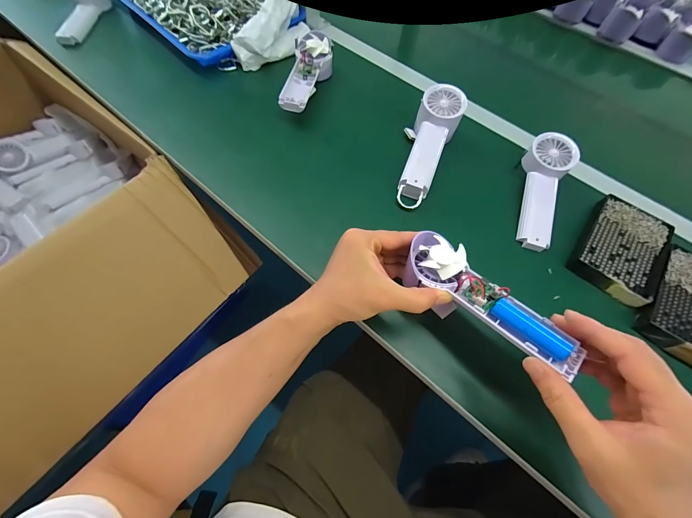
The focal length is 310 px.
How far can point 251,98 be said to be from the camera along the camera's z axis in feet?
1.719

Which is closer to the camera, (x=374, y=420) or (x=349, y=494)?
(x=349, y=494)

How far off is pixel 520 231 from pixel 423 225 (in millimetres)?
129

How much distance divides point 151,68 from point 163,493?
63.2 centimetres

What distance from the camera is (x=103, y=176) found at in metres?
0.624

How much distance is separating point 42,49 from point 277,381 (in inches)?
28.80

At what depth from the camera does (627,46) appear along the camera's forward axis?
0.678 metres

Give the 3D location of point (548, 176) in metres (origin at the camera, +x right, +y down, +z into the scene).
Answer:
(0.284, -0.115, 0.437)

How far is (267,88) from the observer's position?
0.534 m

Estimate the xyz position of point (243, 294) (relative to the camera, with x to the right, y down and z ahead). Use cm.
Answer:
(-16.4, 5.7, 49.7)

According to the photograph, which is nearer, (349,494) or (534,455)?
(534,455)

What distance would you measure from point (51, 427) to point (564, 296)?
739 mm

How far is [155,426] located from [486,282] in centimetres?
34.7

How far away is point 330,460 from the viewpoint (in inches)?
15.82

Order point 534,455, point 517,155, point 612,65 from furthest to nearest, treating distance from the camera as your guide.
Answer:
1. point 612,65
2. point 517,155
3. point 534,455

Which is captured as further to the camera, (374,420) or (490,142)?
(490,142)

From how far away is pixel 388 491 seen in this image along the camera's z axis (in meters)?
0.398

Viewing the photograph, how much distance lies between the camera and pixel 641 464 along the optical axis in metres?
0.199

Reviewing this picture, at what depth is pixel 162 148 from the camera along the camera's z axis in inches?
17.94

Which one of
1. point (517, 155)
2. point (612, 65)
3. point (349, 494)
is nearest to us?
point (349, 494)

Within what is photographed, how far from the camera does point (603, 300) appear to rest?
384mm

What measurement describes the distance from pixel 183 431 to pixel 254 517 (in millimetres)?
172

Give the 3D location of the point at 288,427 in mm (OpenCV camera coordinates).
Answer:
(-83, 242, 447)
